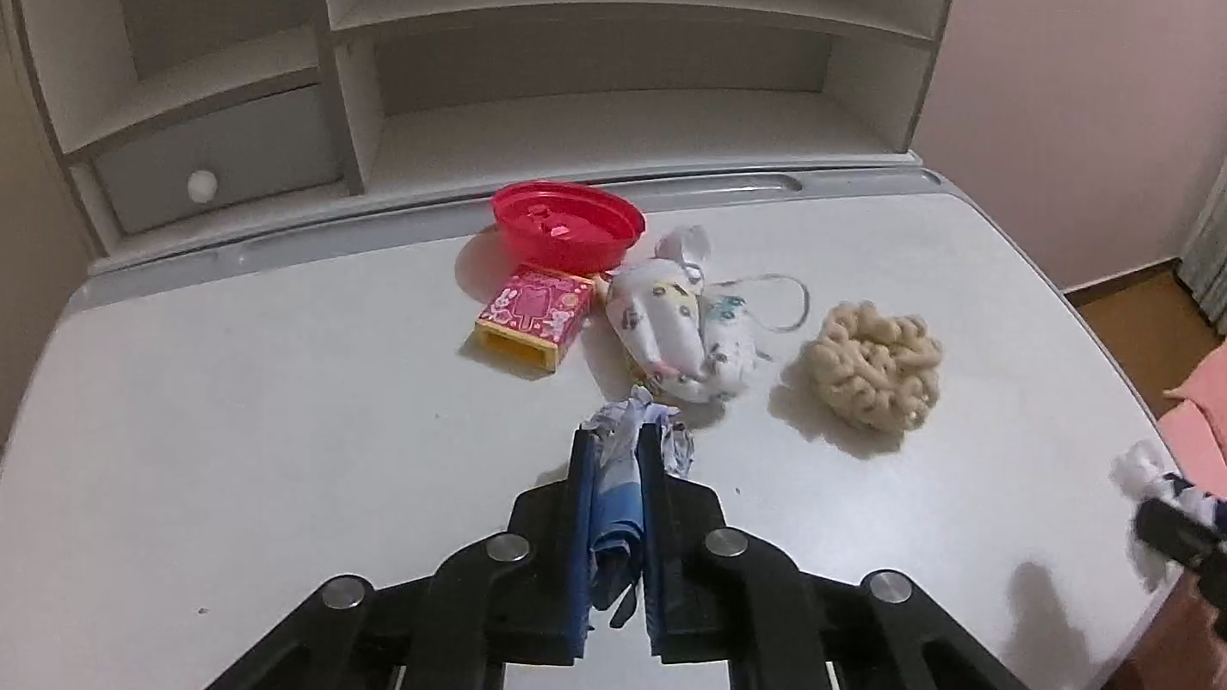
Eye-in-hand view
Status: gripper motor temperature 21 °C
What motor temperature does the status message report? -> The gripper motor temperature is reported as 21 °C.
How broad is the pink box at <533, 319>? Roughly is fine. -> 4 cm
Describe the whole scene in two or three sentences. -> A black two-jawed gripper holds a crumpled blue and whitish item over a white tabletop. Beyond it lie a red round container, a small pink and yellow box, a white patterned bundle with a cord, and a beige knotted object. Pale shelves and a drawer with a round white knob stand at the back of the table, with a pinkish wall to the right.
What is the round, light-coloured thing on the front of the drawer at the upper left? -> A white drawer knob
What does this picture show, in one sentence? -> A black gripper holds a crumpled item above a white table with several small objects on it, in front of a shelf unit.
